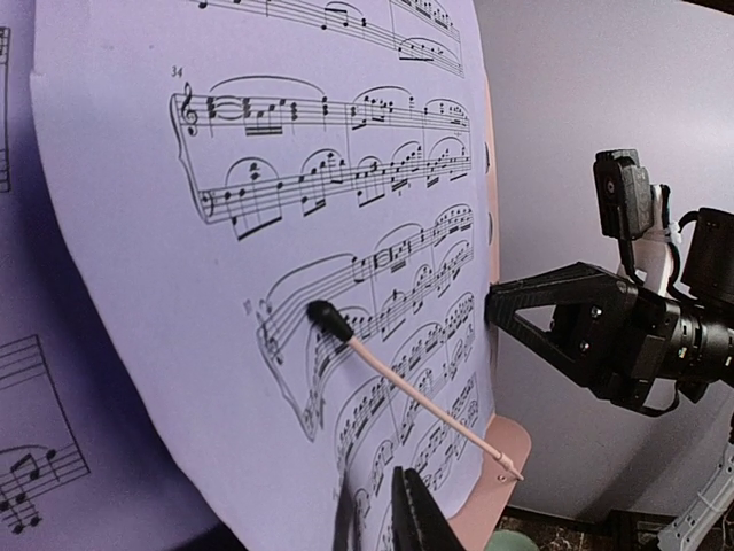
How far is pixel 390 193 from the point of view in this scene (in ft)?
0.42

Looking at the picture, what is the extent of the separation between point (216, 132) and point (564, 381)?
0.70m

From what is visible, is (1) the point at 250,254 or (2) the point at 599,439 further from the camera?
(2) the point at 599,439

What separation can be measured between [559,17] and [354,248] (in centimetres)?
61.6

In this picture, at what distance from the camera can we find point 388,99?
0.12 m

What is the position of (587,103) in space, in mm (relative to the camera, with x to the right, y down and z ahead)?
(350, -262, 486)

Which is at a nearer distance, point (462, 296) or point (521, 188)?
point (462, 296)

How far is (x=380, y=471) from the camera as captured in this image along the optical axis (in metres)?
0.13

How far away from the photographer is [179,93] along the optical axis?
0.06m

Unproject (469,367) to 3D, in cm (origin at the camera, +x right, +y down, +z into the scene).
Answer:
(5.9, 4.8, 19.8)

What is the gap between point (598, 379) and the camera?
7.85 inches

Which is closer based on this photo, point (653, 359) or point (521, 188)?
point (653, 359)

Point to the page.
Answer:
(229, 287)

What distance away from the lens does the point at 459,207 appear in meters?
0.18

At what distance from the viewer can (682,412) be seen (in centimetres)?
50.5

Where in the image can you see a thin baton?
[413,396]

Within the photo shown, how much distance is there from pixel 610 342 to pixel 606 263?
0.42 metres

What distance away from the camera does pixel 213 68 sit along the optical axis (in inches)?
2.69

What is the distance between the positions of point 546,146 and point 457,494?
52.7 centimetres
